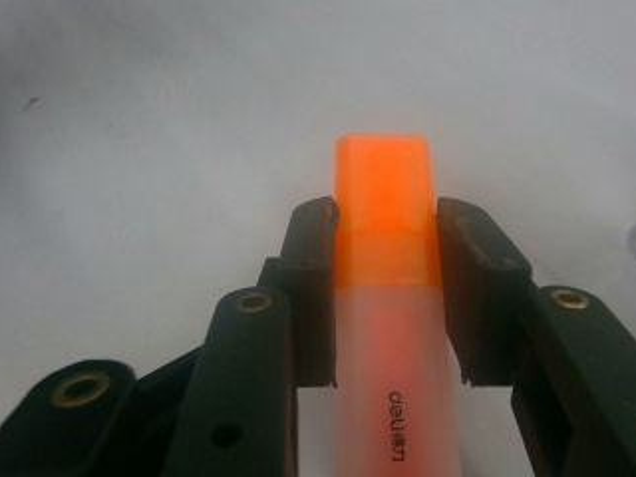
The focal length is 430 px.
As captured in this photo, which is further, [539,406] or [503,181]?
[503,181]

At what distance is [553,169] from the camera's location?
0.14 m

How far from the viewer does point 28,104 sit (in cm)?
18.4

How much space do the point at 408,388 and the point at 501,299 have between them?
2.2cm

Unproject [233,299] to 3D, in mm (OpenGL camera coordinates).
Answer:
(-14, -10, -74)

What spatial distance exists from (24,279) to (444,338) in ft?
0.44

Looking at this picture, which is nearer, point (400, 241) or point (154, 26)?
point (400, 241)

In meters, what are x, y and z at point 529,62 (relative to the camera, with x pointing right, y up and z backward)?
(0.086, 0.071, -0.167)

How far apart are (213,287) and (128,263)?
31 millimetres

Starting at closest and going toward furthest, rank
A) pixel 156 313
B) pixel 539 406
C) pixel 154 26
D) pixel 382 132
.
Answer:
pixel 539 406
pixel 156 313
pixel 382 132
pixel 154 26

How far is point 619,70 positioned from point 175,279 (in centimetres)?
18.3

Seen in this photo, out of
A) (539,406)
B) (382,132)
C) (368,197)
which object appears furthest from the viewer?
(382,132)

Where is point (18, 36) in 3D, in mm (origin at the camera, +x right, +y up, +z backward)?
(-134, 91, -205)

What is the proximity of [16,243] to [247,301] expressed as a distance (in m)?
0.12

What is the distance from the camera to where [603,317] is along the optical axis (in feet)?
0.21

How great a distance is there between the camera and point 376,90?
0.553ft

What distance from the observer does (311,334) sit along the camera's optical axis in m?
0.08

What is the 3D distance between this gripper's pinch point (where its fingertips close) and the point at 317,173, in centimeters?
5.5

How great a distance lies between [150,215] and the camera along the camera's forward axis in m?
0.15

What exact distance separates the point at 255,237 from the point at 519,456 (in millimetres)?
99

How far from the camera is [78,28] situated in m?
0.20

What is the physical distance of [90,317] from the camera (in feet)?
0.45

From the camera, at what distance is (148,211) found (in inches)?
6.04

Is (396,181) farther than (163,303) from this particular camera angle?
No

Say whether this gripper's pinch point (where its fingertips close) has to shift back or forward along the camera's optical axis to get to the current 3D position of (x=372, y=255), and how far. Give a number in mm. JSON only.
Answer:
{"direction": "back", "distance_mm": 27}

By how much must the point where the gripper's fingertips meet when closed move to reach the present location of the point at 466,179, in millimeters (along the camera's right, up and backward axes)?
(33, 27, -34)

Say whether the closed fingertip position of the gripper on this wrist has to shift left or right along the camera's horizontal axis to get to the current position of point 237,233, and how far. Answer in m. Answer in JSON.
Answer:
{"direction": "left", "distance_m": 0.045}
